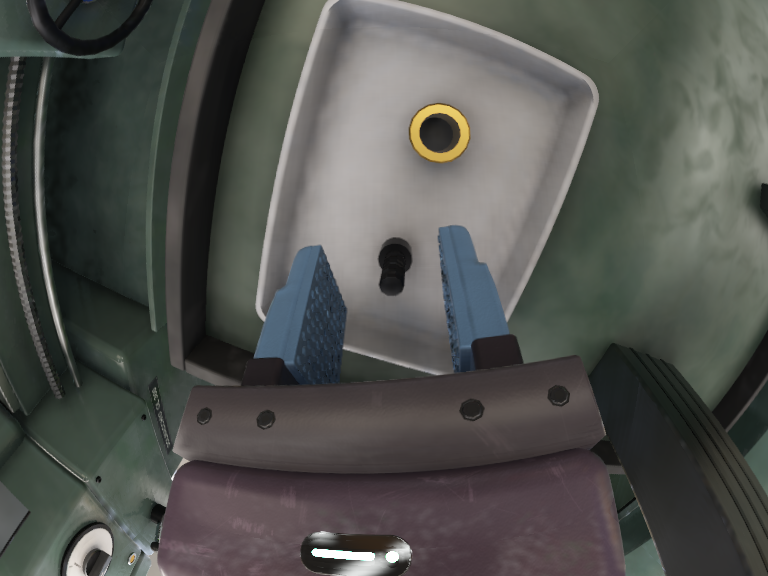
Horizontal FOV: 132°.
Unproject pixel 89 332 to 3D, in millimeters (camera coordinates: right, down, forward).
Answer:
(-608, 92, 493)

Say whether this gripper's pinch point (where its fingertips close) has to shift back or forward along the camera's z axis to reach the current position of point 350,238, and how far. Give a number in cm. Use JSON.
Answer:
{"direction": "forward", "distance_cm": 3.0}

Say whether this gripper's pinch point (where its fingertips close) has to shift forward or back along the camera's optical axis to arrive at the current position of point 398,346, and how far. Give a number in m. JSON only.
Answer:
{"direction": "forward", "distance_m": 0.041}

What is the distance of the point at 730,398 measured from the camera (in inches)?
7.40

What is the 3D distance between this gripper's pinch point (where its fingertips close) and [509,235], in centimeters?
6.6

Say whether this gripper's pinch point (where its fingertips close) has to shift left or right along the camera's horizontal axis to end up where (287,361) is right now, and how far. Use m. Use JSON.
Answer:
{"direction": "left", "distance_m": 0.027}

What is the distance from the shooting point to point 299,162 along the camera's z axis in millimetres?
138

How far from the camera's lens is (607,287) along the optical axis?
0.164 metres

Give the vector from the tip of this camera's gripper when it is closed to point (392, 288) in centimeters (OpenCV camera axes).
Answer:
(0.2, 0.6, -0.4)

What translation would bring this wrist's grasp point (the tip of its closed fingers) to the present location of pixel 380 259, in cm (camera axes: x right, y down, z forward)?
(-0.3, -0.7, 2.3)

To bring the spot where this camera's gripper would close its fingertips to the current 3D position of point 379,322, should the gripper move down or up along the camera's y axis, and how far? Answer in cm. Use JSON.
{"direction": "down", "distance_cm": 2.5}

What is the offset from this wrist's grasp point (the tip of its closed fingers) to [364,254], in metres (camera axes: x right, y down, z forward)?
(-0.011, -0.011, 0.033)

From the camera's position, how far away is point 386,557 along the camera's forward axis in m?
0.041

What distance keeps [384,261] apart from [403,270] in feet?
0.038

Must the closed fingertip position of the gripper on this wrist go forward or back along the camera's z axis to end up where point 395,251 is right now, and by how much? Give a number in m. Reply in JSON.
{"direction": "forward", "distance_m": 0.018}

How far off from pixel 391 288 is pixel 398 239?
0.124 ft

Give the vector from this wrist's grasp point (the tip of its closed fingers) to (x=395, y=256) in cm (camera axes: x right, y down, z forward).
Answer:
(0.4, -0.8, 1.3)

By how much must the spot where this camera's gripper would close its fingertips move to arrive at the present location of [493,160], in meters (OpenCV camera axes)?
(0.049, -0.053, 0.008)

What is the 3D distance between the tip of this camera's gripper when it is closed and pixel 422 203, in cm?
4.2
